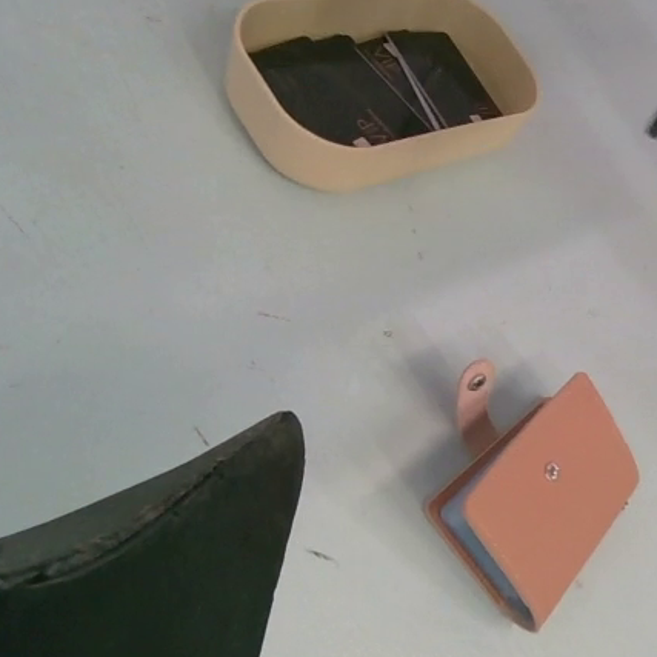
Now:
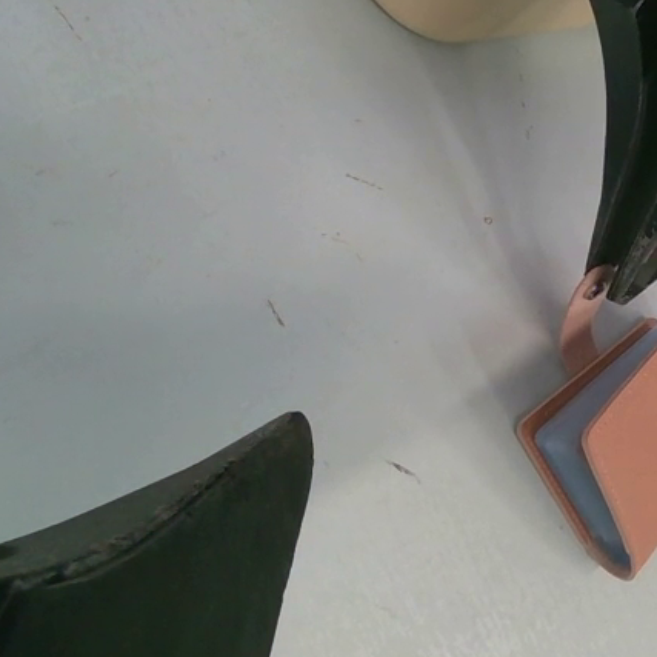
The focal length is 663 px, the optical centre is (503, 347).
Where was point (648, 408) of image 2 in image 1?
[529, 476]
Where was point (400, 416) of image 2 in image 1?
[317, 510]
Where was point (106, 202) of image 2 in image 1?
[54, 364]
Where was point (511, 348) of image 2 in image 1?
[416, 440]
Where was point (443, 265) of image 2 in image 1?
[350, 377]
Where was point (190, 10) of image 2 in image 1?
[119, 201]
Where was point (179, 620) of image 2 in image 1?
on the gripper
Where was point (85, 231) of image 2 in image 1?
[37, 390]
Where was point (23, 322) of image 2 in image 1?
out of view
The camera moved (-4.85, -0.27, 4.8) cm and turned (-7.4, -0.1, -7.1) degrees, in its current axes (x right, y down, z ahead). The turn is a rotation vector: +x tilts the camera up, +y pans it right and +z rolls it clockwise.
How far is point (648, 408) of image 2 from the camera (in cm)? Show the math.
Match in image 1: (529, 476)
Lens distortion: small
With the camera's turn undone = (529, 476) rotated by (7.4, 0.1, 7.1) degrees = (519, 391)
Shift in x = 519 − 648 = -129 px
Pixels from centre = 519 − 503 = 16 px
Depth = (focal length × move right − pixels from centre × move ahead) ÷ shift = (663 × (-4.85) − 16 × 4.8) ÷ (-129) = (-3215.55 − 76.8) ÷ (-129) = -3292.35 ÷ (-129) = 25.5 cm
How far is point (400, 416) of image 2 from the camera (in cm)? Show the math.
Match in image 1: (317, 510)
Lens distortion: small
With the camera's turn undone = (317, 510) rotated by (7.4, 0.1, 7.1) degrees = (309, 398)
Shift in x = 309 − 400 = -91 px
Pixels from centre = 309 − 503 = -194 px
Depth = (focal length × move right − pixels from centre × move ahead) ÷ shift = (663 × (-4.85) − (-194) × 4.8) ÷ (-91) = (-3215.55 − (-931.2)) ÷ (-91) = -2284.35 ÷ (-91) = 25.1 cm
